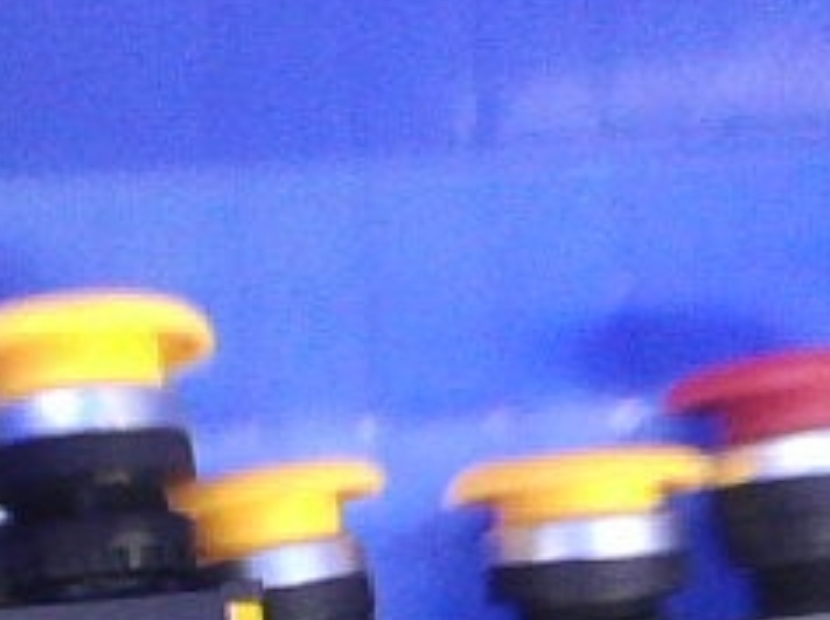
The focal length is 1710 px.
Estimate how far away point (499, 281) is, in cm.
28.5
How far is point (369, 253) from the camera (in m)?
0.286
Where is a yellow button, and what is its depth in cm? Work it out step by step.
Position in the image: (92, 338)
Edge pixels: (65, 292), (75, 386)
Apparent span = √((75 - 65)² + (386 - 292)²) = 95 px
Actual span ≈ 1.2 cm
Distance = focal length · actual span / apparent span = 1710 · 1.2 / 95 = 21.6 cm
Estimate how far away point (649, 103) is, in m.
0.271
